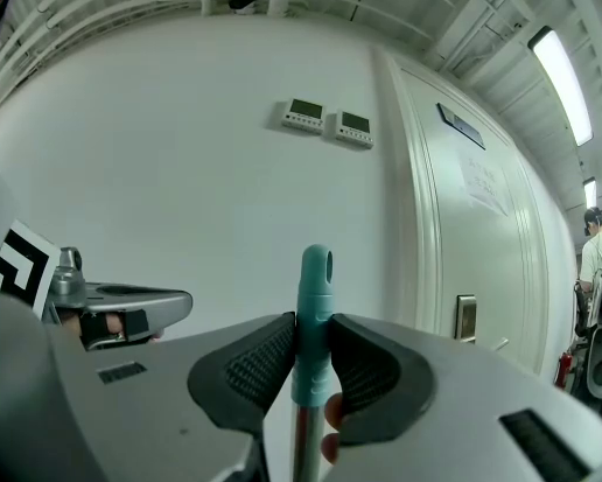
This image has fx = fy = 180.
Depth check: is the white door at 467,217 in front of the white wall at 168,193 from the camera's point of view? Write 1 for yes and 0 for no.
0
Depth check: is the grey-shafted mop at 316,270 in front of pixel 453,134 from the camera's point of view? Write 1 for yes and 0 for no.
1
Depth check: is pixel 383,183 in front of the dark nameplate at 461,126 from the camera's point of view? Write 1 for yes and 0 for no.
1
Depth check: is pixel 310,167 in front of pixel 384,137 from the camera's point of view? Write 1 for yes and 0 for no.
1
